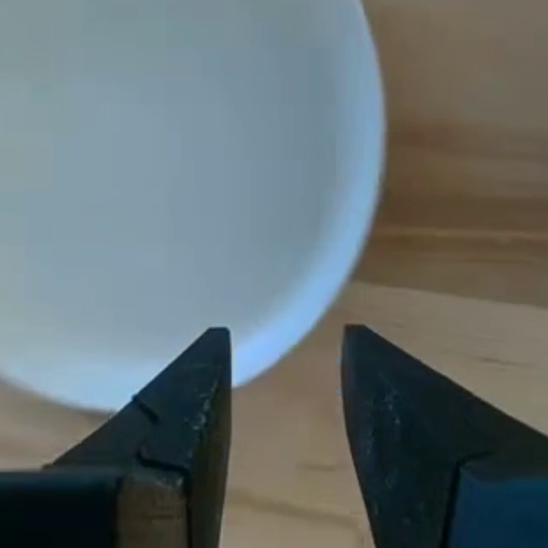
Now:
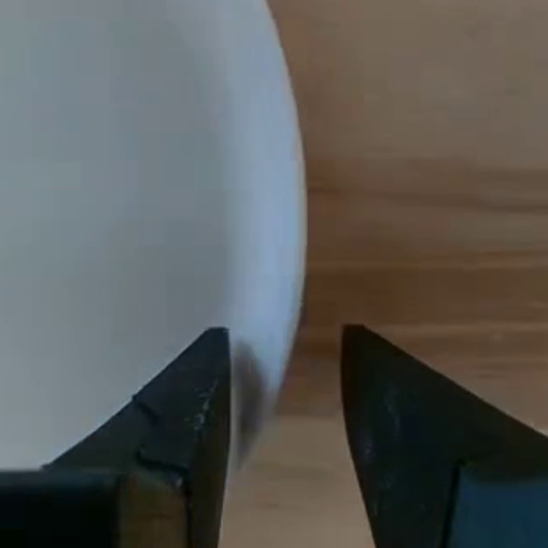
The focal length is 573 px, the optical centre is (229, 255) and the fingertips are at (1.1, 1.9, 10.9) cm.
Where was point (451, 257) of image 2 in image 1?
[474, 186]
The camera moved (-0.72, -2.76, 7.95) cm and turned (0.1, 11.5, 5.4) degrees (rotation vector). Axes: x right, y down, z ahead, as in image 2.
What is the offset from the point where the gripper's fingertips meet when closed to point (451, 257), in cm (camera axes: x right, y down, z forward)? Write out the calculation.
In image 1: (474, 186)
Lens distortion: small
Corrected for the turn = (474, 186) rotated by (-0.1, -11.5, -5.4) degrees = (340, 175)
Parallax in x = 340 - 451 = -111 px
Pixels from centre = 340 - 229 = 111 px
Depth = (focal length * move right - pixels from centre * move ahead) / parallax = (573 * (-0.72) - 111 * 7.95) / (-111) = (-412.56 - 882.45) / (-111) = -1295.01 / (-111) = 11.7 cm
Right of the camera = (x - centre x) * depth / focal length = (451 - 229) * 11.7 / 573 = 4.5 cm
Down from the camera = (y - centre y) * depth / focal length = (257 - 255) * 11.7 / 573 = 0.0 cm
From the fingertips = (right, down, depth) - fingertips = (4.5, 0.0, 11.7) - (1.1, 1.9, 10.9) = (3.4, -1.9, 0.8) cm
Is that point where the fingertips would close? maybe
